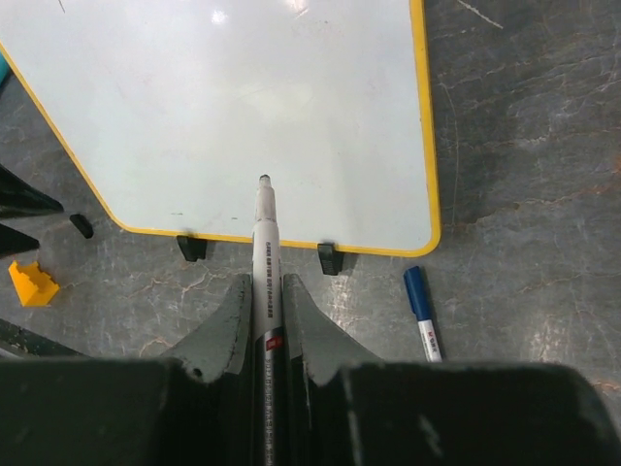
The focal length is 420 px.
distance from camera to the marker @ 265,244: 14.7 cm
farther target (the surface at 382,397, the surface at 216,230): the surface at 216,230
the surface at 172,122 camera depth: 32.7 cm
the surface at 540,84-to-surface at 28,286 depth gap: 18.5 cm
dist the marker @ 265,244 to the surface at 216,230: 25.8 cm
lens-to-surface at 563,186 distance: 31.1 cm
